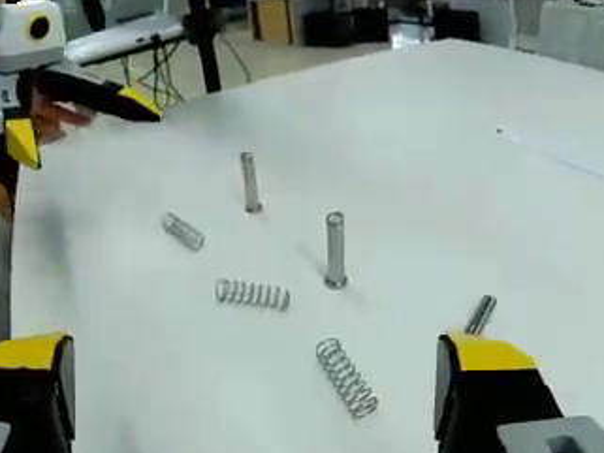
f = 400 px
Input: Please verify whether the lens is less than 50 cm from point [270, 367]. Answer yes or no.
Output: Yes
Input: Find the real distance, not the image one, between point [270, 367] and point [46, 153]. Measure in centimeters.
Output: It comes to 55.2 cm.
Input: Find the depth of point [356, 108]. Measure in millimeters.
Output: Approximately 600 mm.
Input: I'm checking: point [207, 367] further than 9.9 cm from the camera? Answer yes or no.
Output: Yes
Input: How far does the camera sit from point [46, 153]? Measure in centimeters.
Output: Close to 55.0 cm.
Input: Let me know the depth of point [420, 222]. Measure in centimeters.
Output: Approximately 33.9 cm.
